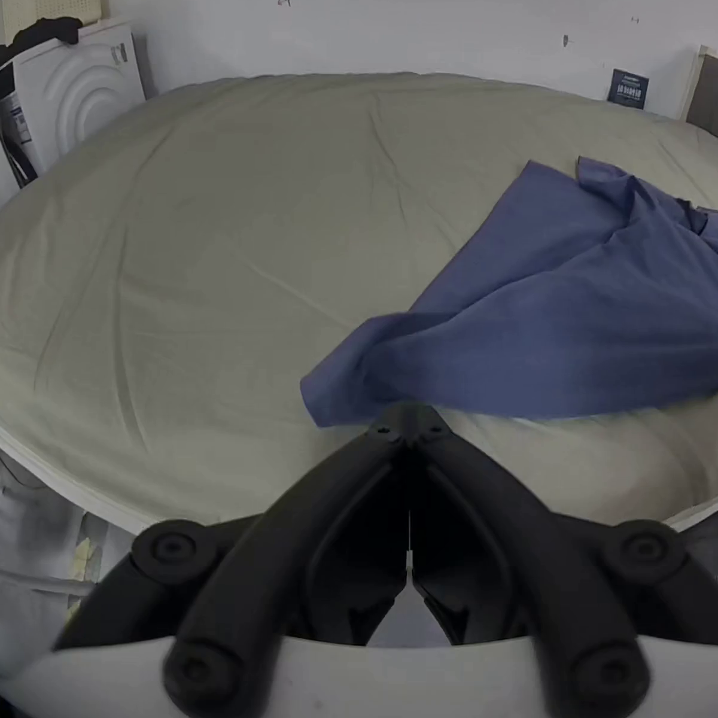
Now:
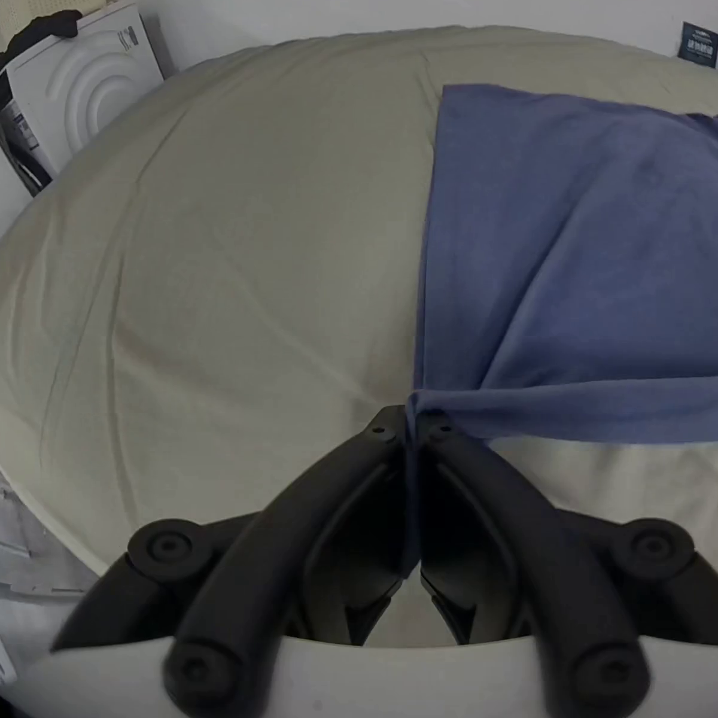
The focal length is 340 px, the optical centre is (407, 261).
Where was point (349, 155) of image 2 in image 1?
[314, 167]
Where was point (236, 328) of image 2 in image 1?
[229, 269]
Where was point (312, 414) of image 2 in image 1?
[282, 315]
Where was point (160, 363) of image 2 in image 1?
[166, 294]
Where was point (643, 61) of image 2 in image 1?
[567, 104]
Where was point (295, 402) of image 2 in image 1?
[271, 309]
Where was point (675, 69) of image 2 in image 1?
[597, 109]
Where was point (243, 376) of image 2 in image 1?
[233, 296]
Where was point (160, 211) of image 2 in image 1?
[161, 198]
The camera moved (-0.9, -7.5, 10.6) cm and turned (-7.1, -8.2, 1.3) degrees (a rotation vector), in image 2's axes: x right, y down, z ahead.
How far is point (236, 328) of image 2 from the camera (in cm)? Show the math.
Match in image 1: (229, 269)
Lens distortion: too large to triangulate
Estimated depth ≈ 22.0 cm
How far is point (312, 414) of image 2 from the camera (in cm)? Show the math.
Match in image 1: (282, 315)
Lens distortion: too large to triangulate
Estimated depth ≈ 17.9 cm
